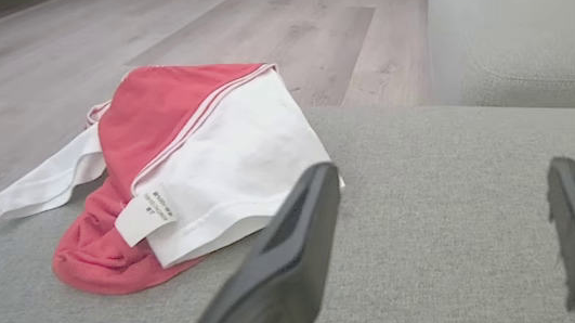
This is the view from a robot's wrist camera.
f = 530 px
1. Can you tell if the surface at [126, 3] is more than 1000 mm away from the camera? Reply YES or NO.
YES.
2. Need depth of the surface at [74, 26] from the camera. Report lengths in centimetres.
Its depth is about 234.1 cm.
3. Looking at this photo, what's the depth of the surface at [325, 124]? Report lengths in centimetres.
49.2 cm from the camera.
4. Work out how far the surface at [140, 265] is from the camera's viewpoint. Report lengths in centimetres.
The depth is 33.1 cm.
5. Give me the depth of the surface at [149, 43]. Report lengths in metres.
2.085 m or so.
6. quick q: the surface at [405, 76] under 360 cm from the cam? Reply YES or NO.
YES.
